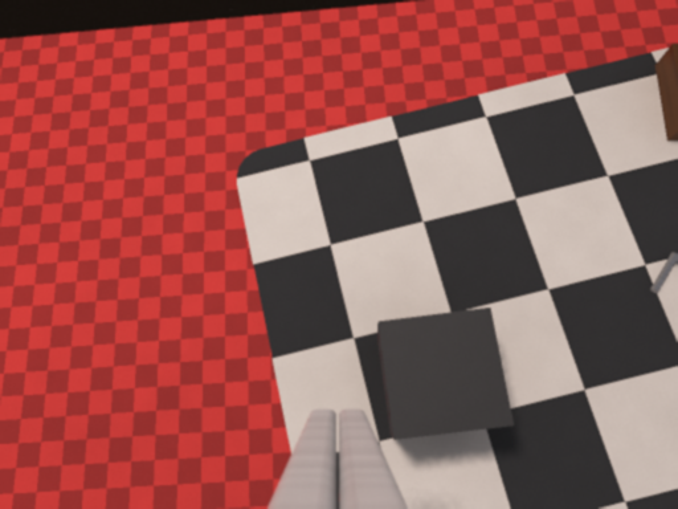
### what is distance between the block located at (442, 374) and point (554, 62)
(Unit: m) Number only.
0.182

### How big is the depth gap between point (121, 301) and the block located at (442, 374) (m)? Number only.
0.061

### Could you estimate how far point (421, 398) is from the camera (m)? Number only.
0.202

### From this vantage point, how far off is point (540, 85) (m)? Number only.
0.283

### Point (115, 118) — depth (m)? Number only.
0.293

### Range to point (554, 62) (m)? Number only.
0.286

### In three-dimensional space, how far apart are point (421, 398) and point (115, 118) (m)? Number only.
0.216

